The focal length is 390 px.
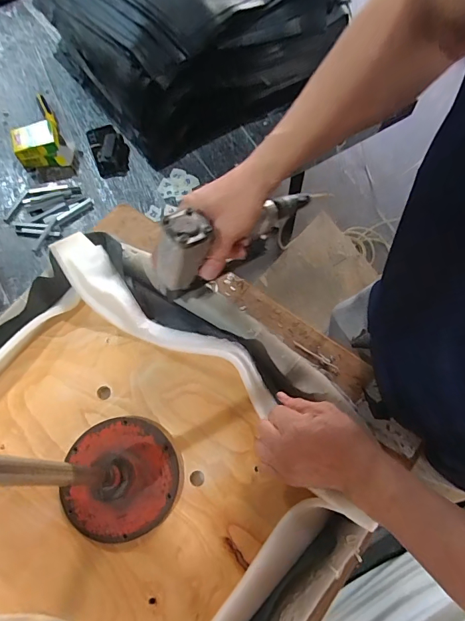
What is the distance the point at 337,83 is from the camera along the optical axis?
0.404 meters

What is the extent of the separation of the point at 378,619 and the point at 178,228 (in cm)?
116.6

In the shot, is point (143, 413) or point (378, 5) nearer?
point (378, 5)

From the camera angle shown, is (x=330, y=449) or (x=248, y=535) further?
(x=248, y=535)

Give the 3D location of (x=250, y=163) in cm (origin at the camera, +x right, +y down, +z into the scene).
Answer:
(2.0, -15.4, 43.7)

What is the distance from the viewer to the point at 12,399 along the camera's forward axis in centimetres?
52.1

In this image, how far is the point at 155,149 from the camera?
1087 millimetres

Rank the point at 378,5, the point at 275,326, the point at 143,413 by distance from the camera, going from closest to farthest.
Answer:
the point at 378,5 → the point at 143,413 → the point at 275,326

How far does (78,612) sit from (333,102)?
611 mm

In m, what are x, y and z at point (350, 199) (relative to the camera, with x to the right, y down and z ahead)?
(0.570, -0.515, 1.930)

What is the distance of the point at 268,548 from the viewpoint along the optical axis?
42.9cm

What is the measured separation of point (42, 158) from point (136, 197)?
285 mm

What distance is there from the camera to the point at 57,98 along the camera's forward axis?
121.1 centimetres

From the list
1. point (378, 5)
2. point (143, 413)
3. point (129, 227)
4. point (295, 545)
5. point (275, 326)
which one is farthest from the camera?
point (129, 227)

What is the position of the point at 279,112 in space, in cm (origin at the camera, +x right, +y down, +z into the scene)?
(13.9, -56.0, 118.9)

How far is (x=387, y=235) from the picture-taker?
5.940 feet

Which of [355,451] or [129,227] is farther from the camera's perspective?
[129,227]

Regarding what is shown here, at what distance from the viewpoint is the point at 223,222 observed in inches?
17.61

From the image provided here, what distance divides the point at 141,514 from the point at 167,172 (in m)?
0.920

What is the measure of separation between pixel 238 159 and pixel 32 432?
0.959m

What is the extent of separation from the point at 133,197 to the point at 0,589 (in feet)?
2.970

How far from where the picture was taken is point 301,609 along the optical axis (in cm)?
40.0

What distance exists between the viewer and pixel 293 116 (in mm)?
423
